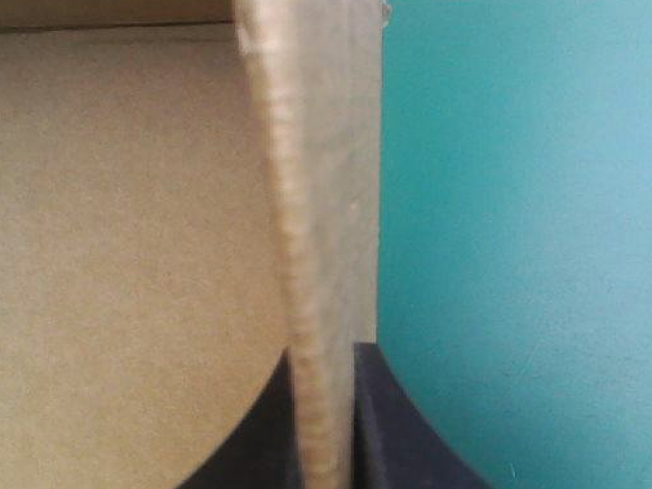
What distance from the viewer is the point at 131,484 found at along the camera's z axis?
0.194 m

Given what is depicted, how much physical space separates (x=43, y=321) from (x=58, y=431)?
0.034m

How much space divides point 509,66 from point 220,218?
1.230 feet

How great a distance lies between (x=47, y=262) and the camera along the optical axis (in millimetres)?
185

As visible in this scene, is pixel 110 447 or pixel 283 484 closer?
pixel 283 484

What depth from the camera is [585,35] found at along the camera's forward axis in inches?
18.30

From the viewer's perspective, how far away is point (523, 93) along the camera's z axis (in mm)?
470

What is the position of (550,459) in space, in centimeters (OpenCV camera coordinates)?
(13.1, 12.6, 37.9)

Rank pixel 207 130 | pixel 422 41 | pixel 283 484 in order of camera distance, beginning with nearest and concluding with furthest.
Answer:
pixel 283 484, pixel 207 130, pixel 422 41

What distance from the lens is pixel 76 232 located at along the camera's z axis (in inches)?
7.13

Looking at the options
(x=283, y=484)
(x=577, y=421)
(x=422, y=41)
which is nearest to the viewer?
(x=283, y=484)

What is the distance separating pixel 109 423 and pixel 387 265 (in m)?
0.301

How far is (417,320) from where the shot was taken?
444 millimetres

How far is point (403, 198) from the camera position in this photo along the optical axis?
0.481 metres

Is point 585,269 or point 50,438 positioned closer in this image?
point 50,438

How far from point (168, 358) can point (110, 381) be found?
2.0 centimetres

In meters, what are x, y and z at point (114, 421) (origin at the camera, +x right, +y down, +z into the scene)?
(-0.062, 0.052, 0.190)

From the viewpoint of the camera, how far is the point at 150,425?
18.8 cm

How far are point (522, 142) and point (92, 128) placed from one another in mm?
350

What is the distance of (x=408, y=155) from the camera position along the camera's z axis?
49.2 centimetres

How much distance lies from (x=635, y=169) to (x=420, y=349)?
18.3 cm

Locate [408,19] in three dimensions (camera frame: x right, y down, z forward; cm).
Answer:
(7.0, -19.1, 53.8)

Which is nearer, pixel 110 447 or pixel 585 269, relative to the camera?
pixel 110 447
